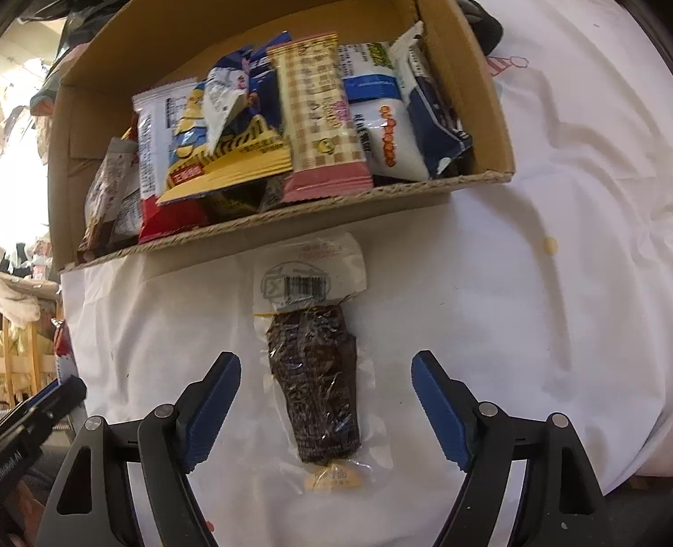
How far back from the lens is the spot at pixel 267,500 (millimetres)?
about 114mm

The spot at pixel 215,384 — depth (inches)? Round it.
about 3in

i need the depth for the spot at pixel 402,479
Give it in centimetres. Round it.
about 10cm

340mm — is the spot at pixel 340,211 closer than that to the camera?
yep

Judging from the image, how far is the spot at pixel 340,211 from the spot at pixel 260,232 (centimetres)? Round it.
about 5cm

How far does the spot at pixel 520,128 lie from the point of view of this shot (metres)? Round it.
about 0.12m

